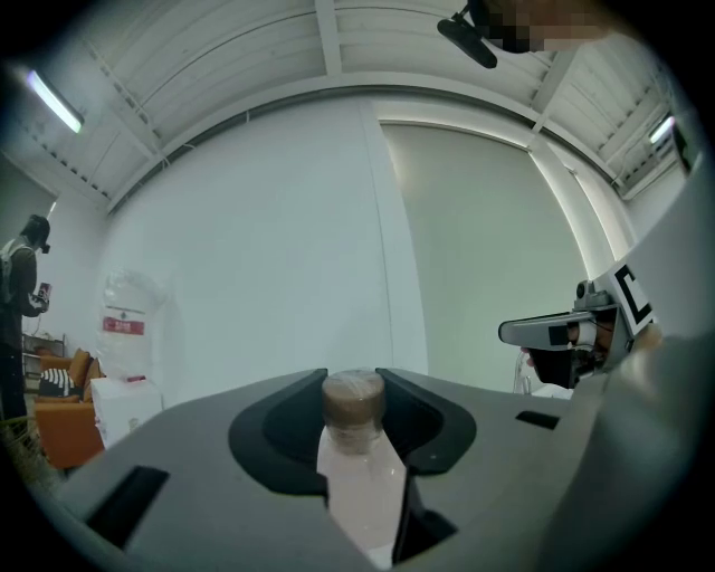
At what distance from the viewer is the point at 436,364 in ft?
1.89

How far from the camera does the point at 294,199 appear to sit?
59.7 cm

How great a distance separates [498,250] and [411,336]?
698 mm

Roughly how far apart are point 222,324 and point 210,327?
0.07 meters

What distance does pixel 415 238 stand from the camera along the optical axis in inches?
28.57

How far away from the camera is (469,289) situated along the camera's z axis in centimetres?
65.0

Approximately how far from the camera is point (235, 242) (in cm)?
56.4

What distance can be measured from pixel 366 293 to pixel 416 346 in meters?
0.20

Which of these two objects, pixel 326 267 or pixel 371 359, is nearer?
pixel 371 359

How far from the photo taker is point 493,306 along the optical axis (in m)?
0.62

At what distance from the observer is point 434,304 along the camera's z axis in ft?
2.11

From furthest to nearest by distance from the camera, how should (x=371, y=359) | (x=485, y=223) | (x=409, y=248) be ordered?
1. (x=485, y=223)
2. (x=409, y=248)
3. (x=371, y=359)

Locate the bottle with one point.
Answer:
(360, 480)

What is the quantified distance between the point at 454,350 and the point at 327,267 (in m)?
0.57

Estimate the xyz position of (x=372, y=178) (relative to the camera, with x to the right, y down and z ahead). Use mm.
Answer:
(61, -431, 603)

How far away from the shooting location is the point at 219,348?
1.512 feet

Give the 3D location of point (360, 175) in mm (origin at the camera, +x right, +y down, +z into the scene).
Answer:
(12, -446, 609)

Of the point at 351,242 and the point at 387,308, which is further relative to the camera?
the point at 351,242
